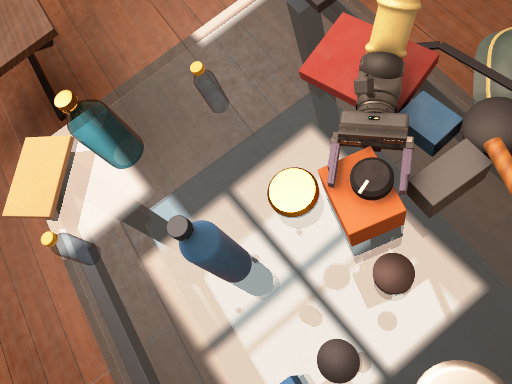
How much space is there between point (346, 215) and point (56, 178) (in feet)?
2.169

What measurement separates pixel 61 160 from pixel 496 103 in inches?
35.15

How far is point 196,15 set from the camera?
2.095m

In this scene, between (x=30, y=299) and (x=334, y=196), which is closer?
(x=334, y=196)

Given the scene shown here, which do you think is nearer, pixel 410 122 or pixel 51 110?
pixel 410 122

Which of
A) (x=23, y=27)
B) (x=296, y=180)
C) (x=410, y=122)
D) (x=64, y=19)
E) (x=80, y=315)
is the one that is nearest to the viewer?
(x=410, y=122)

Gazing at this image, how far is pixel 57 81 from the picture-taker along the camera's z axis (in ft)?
7.156

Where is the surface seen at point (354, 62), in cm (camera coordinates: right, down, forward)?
(19.6, -25.7, 87.4)

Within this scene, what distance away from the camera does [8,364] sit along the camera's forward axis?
1.699m

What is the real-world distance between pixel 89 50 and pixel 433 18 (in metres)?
1.604

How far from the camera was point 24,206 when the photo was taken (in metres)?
0.988

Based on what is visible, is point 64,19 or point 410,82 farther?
point 64,19

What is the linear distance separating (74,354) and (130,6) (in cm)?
166.1

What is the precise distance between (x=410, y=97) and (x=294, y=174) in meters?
0.264

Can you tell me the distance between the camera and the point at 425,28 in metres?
1.746

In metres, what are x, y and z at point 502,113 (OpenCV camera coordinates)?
(0.405, -0.129, 0.723)

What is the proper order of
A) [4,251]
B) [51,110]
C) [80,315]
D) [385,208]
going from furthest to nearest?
[51,110] > [4,251] > [80,315] > [385,208]

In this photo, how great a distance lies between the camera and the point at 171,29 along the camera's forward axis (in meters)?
2.105

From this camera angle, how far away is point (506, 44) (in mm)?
1336

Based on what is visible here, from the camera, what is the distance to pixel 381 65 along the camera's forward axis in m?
0.755

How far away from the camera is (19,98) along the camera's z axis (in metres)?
2.209

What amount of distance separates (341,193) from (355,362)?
0.272m

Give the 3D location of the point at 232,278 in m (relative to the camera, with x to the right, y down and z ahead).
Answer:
(-0.041, 0.153, 0.776)
